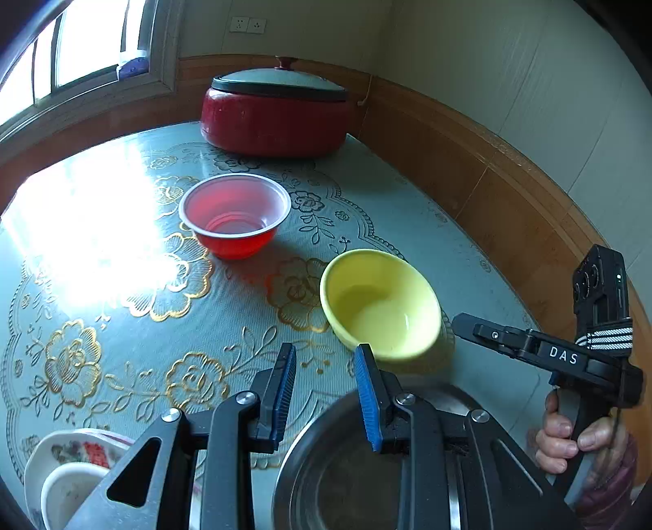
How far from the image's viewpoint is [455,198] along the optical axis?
1.102 meters

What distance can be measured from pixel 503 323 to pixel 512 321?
0.031 metres

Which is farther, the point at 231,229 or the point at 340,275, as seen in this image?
the point at 231,229

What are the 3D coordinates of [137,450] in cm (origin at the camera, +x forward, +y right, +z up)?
(4.4, -5.2, -4.7)

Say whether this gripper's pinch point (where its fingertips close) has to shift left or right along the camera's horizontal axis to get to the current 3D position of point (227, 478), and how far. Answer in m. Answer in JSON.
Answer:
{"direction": "left", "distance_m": 0.022}

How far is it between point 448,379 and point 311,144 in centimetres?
43.1

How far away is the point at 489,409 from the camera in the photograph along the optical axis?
206mm

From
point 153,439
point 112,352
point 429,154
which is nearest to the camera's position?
point 153,439

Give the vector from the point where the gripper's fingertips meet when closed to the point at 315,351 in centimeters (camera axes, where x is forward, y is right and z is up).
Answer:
(8.7, -0.7, -2.6)

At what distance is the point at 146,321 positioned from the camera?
0.191 metres

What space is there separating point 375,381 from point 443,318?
22.4 centimetres

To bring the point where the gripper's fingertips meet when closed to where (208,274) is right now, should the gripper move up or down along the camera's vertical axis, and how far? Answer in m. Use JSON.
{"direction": "up", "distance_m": 0.042}

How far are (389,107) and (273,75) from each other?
123.5cm

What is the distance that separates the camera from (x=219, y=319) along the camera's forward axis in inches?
8.44

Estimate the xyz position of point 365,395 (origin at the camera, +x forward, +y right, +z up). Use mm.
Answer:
(87, 16, -42)

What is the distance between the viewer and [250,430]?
6.5 centimetres

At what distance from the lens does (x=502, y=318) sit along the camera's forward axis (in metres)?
0.299

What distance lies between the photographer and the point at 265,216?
28.5 centimetres

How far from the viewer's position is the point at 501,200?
885 millimetres

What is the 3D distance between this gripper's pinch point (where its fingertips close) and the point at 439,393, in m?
0.094

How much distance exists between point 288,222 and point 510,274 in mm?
1107

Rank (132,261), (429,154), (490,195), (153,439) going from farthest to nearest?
(429,154)
(490,195)
(132,261)
(153,439)

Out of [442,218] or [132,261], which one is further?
[442,218]

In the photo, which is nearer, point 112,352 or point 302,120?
point 112,352

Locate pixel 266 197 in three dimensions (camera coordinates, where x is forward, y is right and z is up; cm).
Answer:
(27.6, -6.5, 9.8)

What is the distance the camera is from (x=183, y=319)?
204 millimetres

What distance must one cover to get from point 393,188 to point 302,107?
0.233 m
